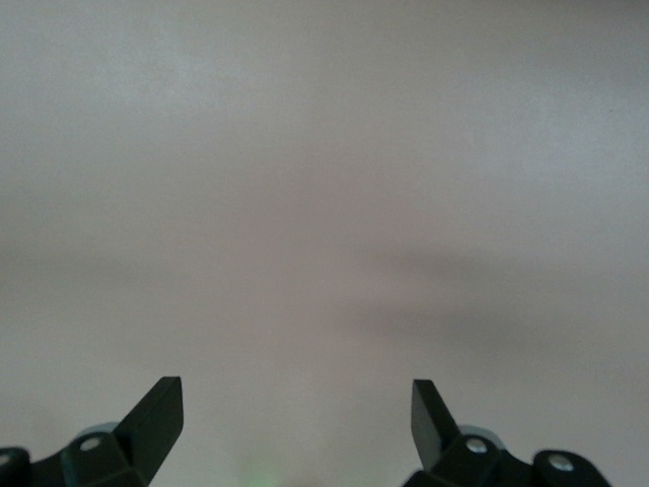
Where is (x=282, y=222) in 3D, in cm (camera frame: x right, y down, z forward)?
(-6.1, -3.0, 53.6)

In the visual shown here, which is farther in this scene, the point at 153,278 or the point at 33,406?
the point at 33,406

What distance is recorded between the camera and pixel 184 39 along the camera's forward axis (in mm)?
478

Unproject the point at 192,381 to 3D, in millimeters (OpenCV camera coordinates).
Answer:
(-205, 208, 593)

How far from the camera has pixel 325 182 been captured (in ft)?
1.715

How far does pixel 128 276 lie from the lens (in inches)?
21.69

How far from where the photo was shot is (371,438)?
621mm

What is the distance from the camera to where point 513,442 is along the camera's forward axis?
0.625m

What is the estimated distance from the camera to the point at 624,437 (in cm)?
62.5

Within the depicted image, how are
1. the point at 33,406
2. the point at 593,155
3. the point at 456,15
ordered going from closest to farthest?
the point at 456,15
the point at 593,155
the point at 33,406

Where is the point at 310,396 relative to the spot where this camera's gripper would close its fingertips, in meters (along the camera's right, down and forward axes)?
(-0.014, 0.172, 0.437)

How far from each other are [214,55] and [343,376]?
0.478m

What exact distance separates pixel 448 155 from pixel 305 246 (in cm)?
22.6

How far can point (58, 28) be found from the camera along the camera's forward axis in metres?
0.474

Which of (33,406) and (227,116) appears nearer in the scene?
(227,116)

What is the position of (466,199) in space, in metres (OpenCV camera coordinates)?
(0.190, -0.062, 0.531)

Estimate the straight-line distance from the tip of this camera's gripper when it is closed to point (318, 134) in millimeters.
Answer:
400

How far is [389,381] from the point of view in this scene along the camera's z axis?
596 millimetres

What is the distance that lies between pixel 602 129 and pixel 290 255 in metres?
0.446

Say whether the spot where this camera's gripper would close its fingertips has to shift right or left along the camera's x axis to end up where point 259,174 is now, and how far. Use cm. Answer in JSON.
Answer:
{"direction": "left", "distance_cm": 7.9}

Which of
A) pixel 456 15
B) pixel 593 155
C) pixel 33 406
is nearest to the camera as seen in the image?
pixel 456 15

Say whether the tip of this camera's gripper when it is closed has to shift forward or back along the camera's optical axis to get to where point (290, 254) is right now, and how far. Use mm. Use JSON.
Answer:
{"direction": "forward", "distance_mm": 382}

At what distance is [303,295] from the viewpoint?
56.1 centimetres

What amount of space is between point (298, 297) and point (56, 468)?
0.462 meters

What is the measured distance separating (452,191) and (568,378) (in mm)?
351

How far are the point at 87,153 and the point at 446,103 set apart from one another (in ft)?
1.544

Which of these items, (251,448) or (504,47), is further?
(251,448)
